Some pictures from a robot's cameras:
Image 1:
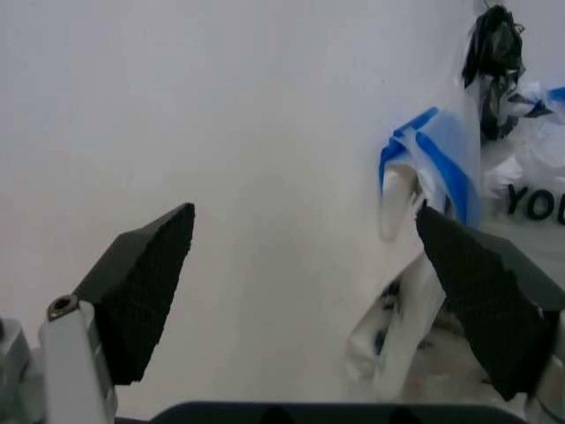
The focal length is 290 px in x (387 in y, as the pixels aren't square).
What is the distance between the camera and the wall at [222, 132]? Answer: 43.8 cm.
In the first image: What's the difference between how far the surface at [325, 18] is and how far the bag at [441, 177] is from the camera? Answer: 6.9 cm.
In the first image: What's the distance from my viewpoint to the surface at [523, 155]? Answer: 38.2 cm.
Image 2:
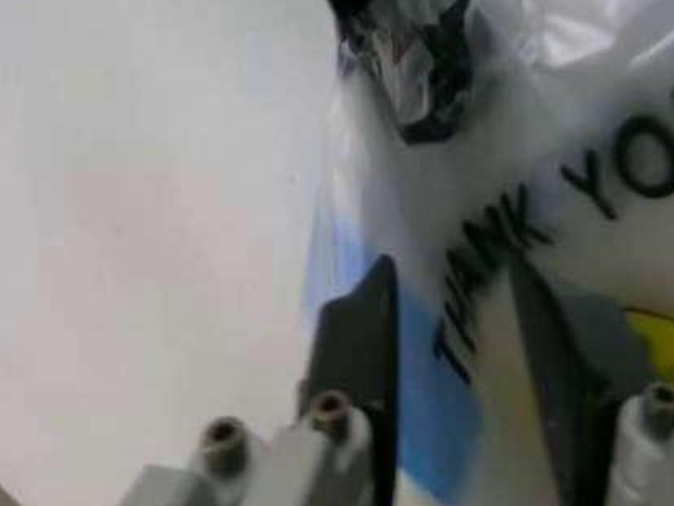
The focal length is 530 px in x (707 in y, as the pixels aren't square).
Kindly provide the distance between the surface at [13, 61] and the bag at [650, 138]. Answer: 45.5 cm.
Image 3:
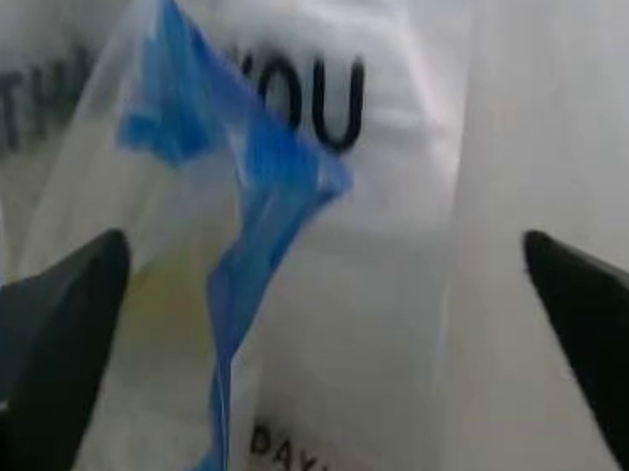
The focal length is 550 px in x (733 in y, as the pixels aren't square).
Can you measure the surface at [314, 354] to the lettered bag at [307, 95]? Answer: 9.7 cm.
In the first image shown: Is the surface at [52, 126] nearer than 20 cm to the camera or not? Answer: No.
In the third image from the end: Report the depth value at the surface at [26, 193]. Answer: 47.2 cm.
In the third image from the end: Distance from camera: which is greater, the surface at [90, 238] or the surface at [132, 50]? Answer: The surface at [90, 238].
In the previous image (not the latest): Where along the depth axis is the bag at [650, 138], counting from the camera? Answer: 22.3 cm.
